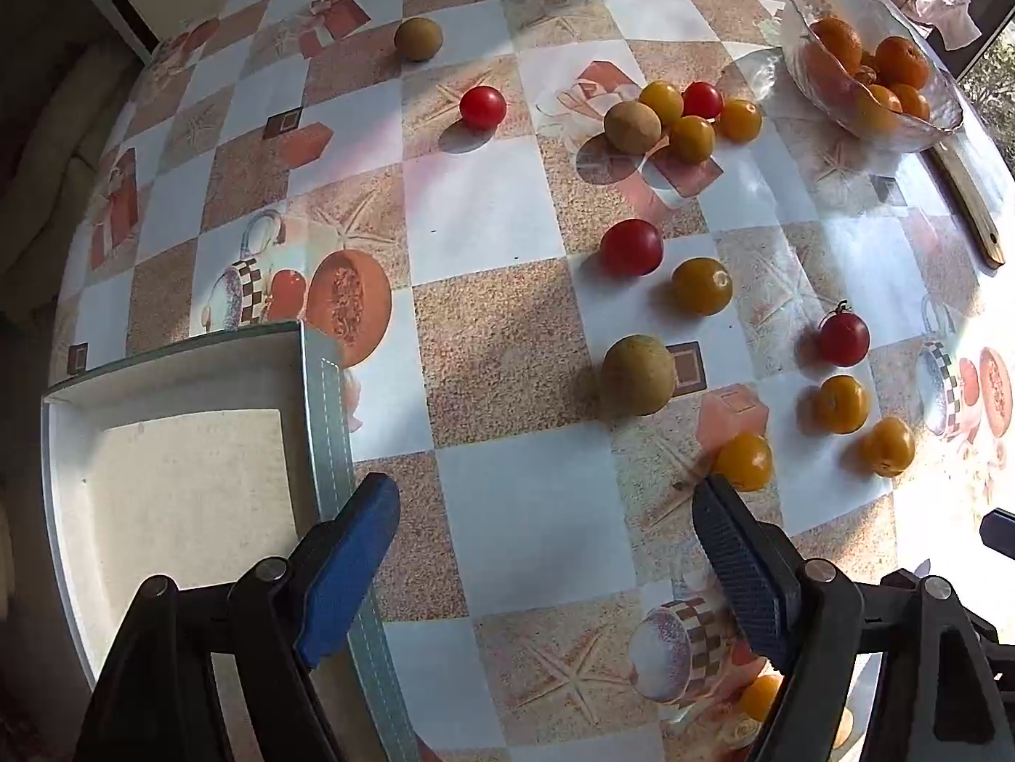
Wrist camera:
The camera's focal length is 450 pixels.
The brown round fruit at (639, 374) is fixed in place; which horizontal direction should the white tray at (177, 480) be shifted to reach it?
Right.
Compared to the brown round fruit at (639, 374), is the stemmed red tomato at (843, 338) more to the left or to the right in this photo?
Right.
width of the brown round fruit at (639, 374) more than 0.011 m? Yes or no?
Yes.
